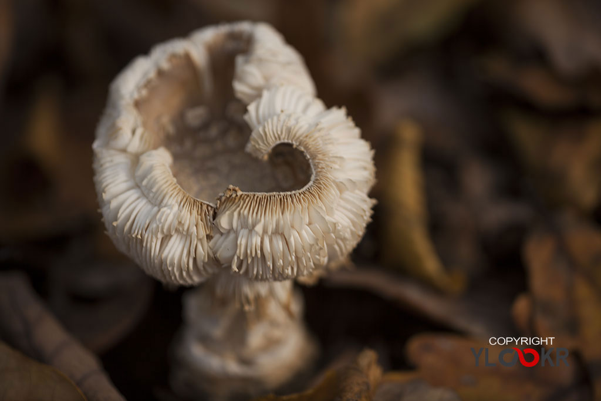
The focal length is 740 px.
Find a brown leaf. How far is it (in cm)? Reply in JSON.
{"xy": [433, 302], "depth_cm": 19.7}
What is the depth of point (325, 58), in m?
0.22
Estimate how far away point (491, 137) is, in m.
0.24
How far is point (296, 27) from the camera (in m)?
0.22
